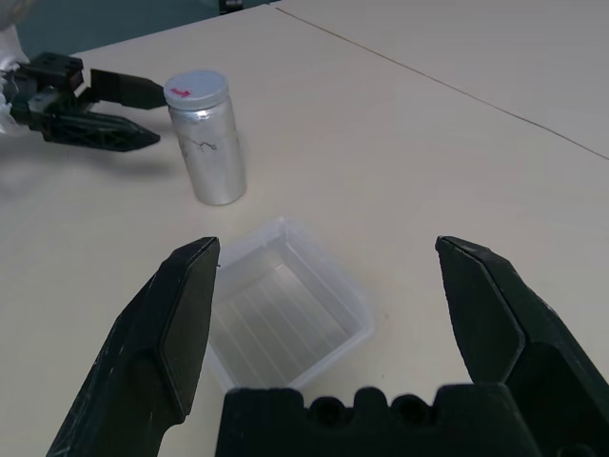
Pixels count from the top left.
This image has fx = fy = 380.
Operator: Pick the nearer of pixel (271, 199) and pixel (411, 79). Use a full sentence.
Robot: Between pixel (271, 199) and pixel (411, 79), the one that comes first in depth is pixel (271, 199).
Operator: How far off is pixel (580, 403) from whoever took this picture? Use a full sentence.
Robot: The camera sees pixel (580, 403) at a depth of 0.066m.
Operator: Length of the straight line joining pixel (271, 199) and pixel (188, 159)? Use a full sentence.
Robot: Pixel (271, 199) and pixel (188, 159) are 0.089m apart.
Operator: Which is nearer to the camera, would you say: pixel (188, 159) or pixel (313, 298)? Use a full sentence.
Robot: Between pixel (188, 159) and pixel (313, 298), the one that comes first in depth is pixel (313, 298).
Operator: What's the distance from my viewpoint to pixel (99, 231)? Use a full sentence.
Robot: Pixel (99, 231) sits 0.356m from the camera.
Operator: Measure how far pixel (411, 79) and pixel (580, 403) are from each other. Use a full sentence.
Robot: A straight line from pixel (411, 79) to pixel (580, 403) would be 0.566m long.
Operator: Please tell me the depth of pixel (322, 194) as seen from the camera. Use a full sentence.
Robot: In camera coordinates, pixel (322, 194) has a depth of 0.384m.
